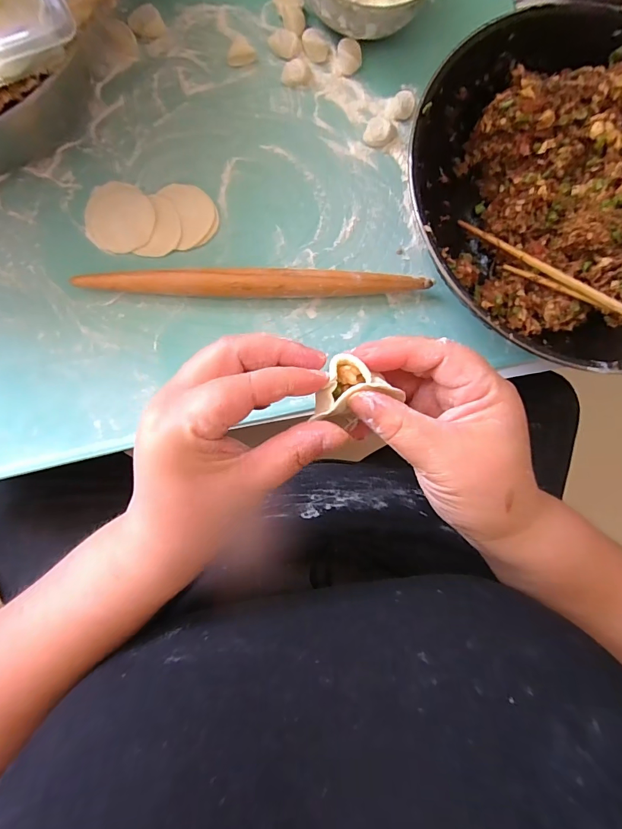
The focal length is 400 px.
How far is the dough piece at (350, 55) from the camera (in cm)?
40.8
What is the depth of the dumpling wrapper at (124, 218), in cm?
37.6
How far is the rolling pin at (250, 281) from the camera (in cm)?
37.1
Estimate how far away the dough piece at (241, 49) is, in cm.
39.7
